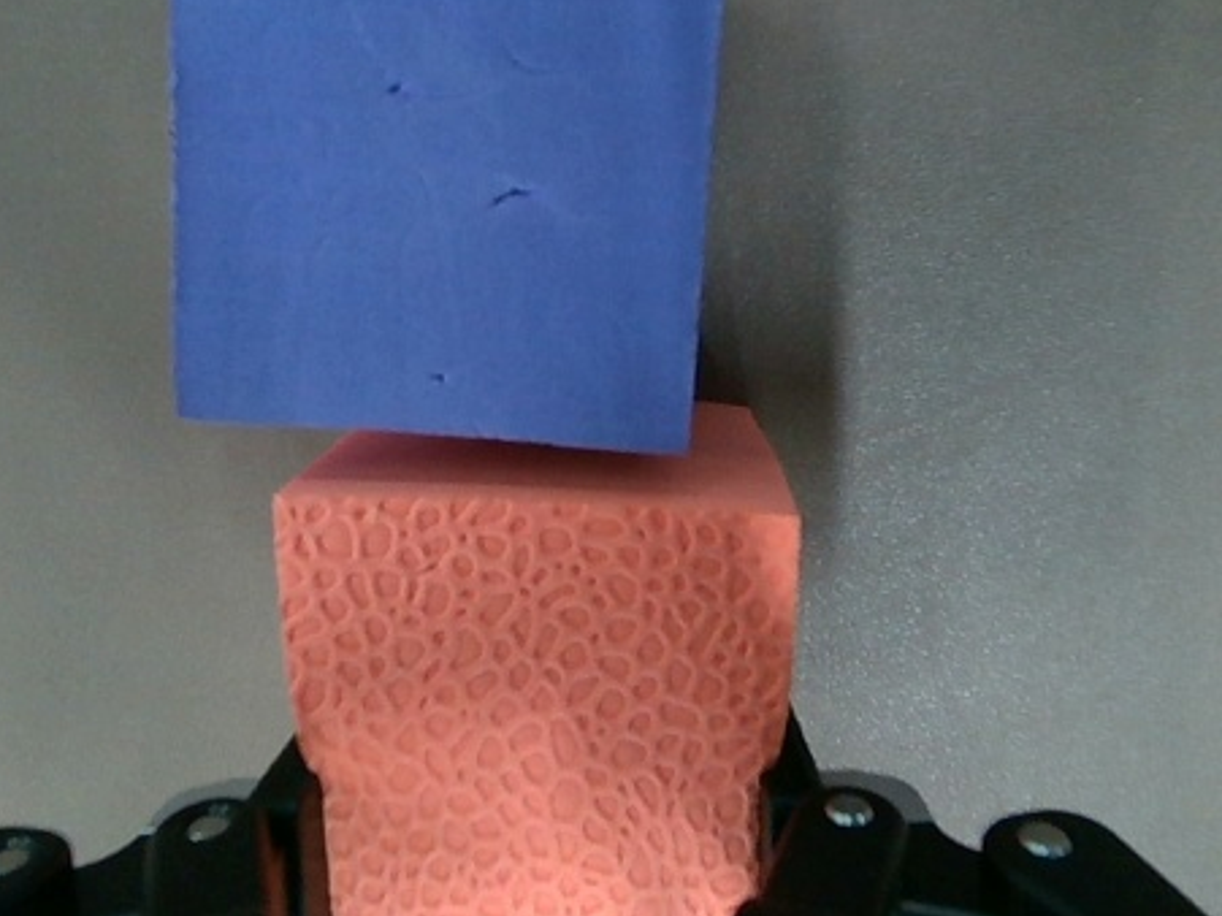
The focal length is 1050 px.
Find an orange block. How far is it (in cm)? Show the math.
Position in the image: (537, 684)
Opposite edges: (295, 727), (792, 684)
Size in the image = sqrt((792 - 295)^2 + (727 - 684)^2) = 499 px
True size: about 5.8 cm
Depth = focal length * true size / size in the image = 1050 * 5.8 / 499 = 12.2 cm
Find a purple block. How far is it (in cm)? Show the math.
Position in the image: (443, 169)
Opposite edges: (173, 149), (709, 181)
Size in the image = sqrt((709 - 173)^2 + (181 - 149)^2) = 537 px
True size: about 5.9 cm
Depth = focal length * true size / size in the image = 1050 * 5.9 / 537 = 11.5 cm
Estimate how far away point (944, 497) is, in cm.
17.6
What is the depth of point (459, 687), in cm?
12.0
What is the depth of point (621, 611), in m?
0.12
